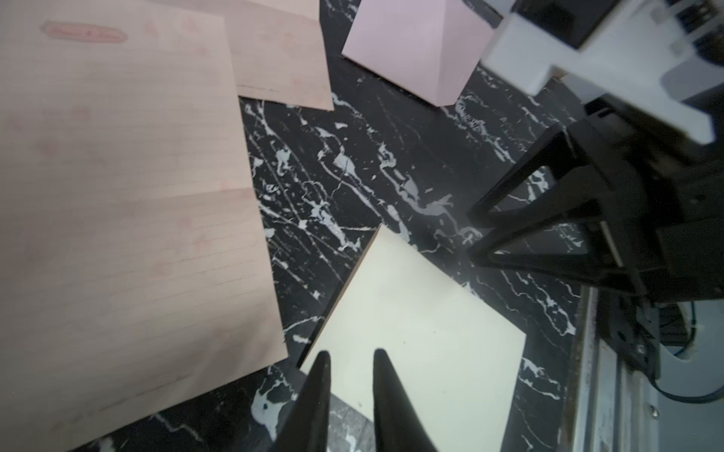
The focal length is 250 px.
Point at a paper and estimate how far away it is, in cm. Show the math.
Position in the image: (403, 309)
Edge pixels: (340, 297), (507, 413)
Size in pixels = √((507 − 340)² + (413 − 297)²) = 203 px
Actual size ≈ 14.7 cm
Distance from the camera = focal length × actual size / size in pixels = 250 × 14.7 / 203 = 18.1 cm
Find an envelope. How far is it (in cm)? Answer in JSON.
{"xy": [418, 41], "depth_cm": 29.5}
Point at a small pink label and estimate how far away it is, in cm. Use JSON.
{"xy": [61, 30], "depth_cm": 12.4}
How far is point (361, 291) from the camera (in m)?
0.172
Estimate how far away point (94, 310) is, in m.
0.120
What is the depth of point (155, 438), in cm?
11.4
